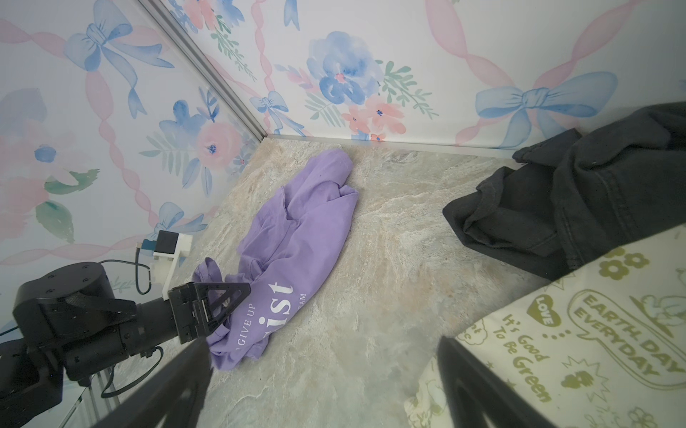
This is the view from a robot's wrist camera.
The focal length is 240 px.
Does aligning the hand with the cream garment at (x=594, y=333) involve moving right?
yep

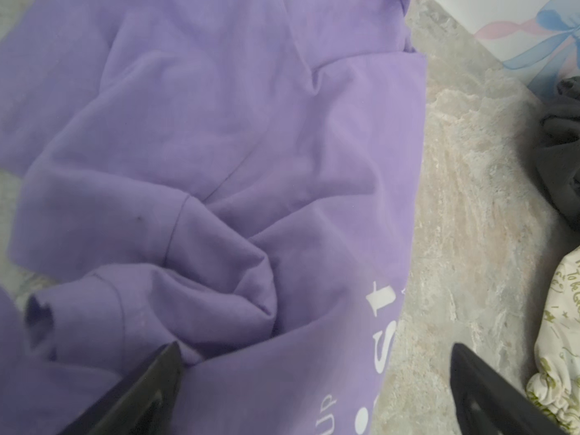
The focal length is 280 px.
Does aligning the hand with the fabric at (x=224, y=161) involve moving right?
nope

